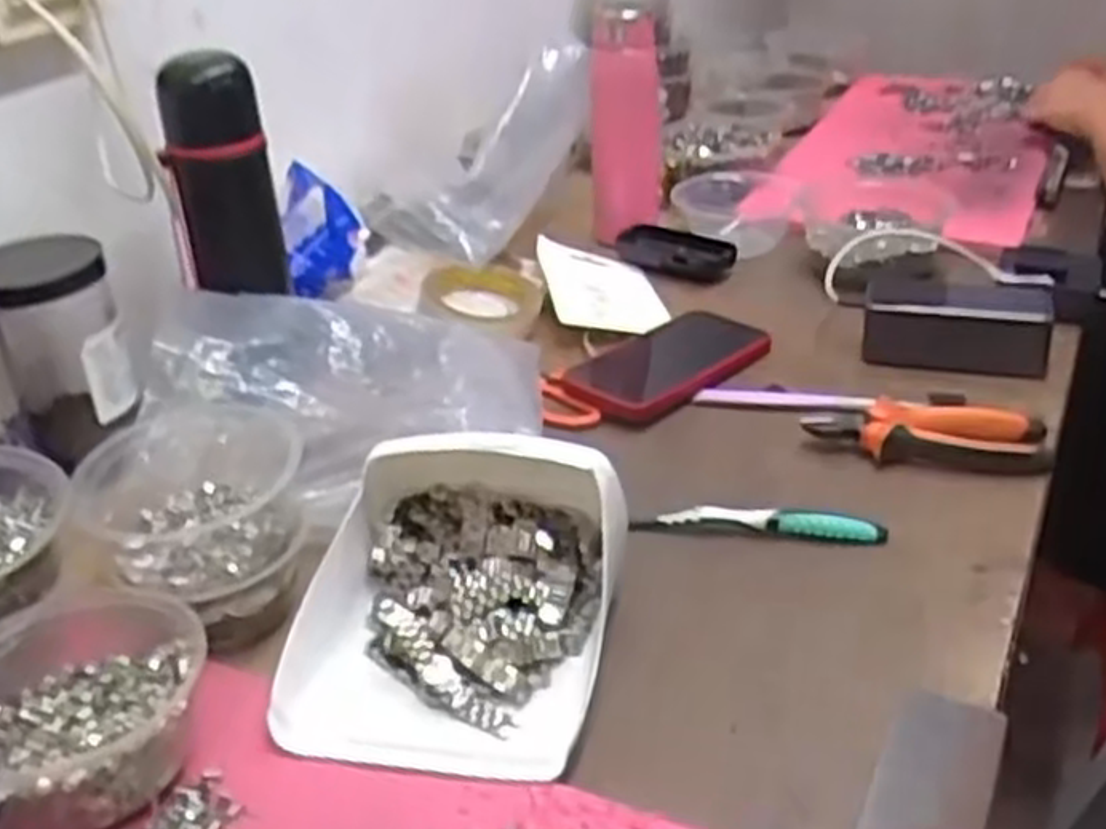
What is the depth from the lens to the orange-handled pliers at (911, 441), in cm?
73.9
